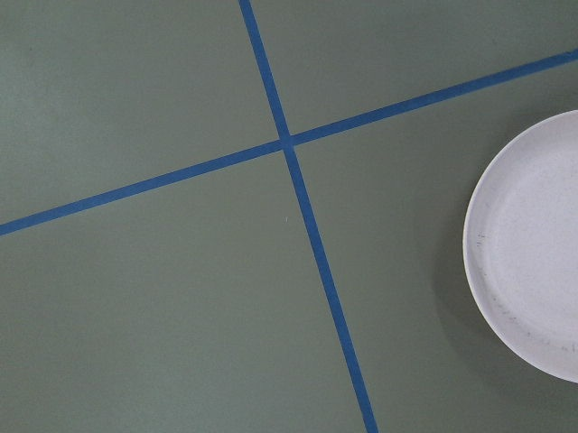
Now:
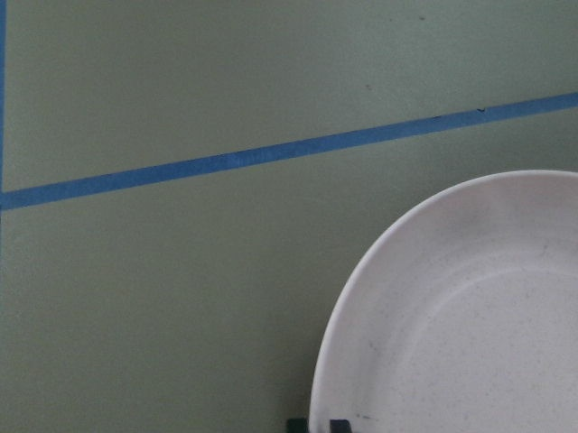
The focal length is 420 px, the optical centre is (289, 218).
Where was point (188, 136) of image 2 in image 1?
[382, 87]
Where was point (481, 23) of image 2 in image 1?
out of view
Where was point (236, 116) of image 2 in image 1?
[409, 70]
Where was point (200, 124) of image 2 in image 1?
[388, 77]
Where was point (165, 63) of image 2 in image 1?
[360, 33]
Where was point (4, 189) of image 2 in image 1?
[286, 130]
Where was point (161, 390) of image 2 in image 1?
[388, 228]
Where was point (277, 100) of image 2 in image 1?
[434, 55]
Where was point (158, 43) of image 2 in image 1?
[352, 17]
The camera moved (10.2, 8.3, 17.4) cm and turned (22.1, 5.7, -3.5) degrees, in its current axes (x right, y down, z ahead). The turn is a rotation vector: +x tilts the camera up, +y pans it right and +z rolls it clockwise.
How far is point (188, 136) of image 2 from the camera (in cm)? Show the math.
Match in image 1: (382, 87)
Lens distortion: small
Corrected for the turn = (382, 87) rotated by (-22.1, -5.7, 3.5) degrees = (338, 258)
Parallax in x = 338 - 188 = 150 px
Pixels from centre = 338 - 289 = 49 px
Depth = (focal length * move right - pixels from centre * move ahead) / parallax = (420 * 10.2 - 49 * 17.4) / 150 = (4284 - 852.6) / 150 = 3431.4 / 150 = 22.9 cm
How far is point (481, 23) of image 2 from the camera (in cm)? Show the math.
Match in image 1: out of view, so can't triangulate
Estimated depth ~ 27.8 cm
